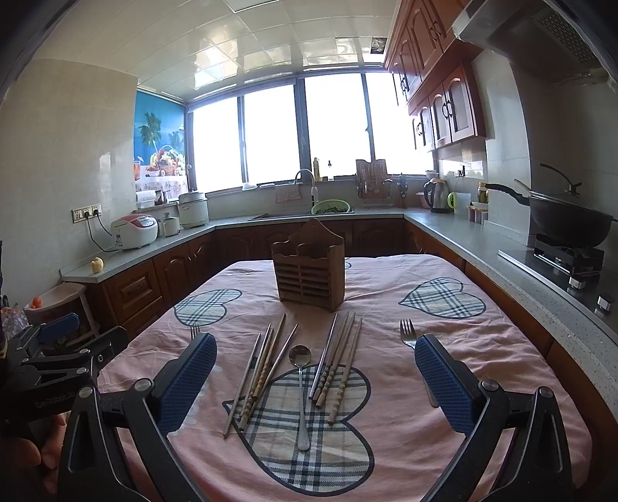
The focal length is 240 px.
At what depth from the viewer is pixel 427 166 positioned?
2.129 m

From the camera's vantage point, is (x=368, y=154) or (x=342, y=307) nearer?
(x=342, y=307)

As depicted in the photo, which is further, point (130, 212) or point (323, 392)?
point (130, 212)

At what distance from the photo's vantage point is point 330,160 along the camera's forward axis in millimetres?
2222

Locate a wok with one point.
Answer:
(569,228)

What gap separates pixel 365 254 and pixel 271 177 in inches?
50.82

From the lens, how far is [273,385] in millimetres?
296

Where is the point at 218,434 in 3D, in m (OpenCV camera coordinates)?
(-0.112, 0.221, 0.211)

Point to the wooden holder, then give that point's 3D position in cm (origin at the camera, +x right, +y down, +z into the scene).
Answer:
(308, 267), at (-0.1, 3.3, 49.0)

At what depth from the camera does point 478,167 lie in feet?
4.351

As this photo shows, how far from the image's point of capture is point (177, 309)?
1.775 feet

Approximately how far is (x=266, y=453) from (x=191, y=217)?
75.36 inches

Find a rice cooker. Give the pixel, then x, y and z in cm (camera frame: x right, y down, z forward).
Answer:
(134,231), at (-103.1, -13.1, 113.2)

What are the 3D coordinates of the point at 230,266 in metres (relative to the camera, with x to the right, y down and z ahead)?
(-0.294, 0.057, 0.854)

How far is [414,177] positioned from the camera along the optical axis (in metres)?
2.023

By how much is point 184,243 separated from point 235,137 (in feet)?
4.695

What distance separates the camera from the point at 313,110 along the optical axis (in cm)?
211.6

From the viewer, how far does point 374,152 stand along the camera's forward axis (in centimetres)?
216.5

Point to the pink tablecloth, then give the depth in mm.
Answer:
(483, 348), 288 mm

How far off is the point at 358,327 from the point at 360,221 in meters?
1.278

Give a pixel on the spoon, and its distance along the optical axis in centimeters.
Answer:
(300, 360), 34.7 centimeters

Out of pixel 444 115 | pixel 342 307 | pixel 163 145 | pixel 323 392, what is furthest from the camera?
pixel 163 145
